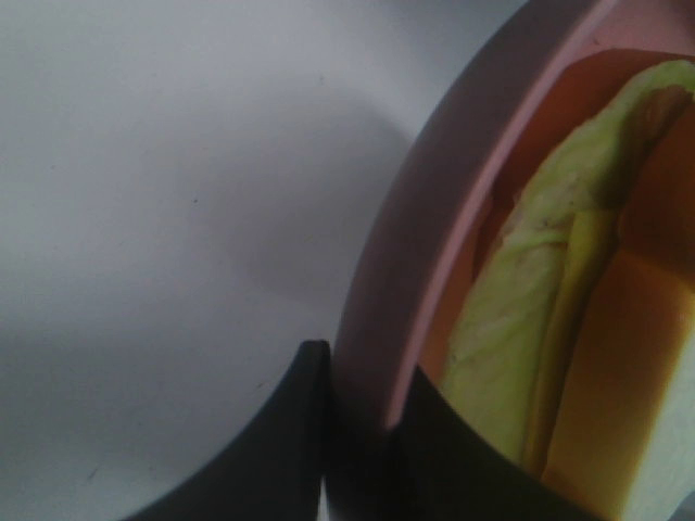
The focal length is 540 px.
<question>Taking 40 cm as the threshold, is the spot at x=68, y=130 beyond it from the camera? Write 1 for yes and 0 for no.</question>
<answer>0</answer>
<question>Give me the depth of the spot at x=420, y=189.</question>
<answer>8.3 cm</answer>
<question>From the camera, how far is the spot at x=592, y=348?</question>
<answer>11.3 cm</answer>
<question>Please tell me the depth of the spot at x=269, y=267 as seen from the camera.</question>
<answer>26.1 cm</answer>
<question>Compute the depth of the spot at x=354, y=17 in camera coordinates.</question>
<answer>25.6 cm</answer>
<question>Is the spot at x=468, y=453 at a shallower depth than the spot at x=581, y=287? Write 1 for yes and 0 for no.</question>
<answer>1</answer>
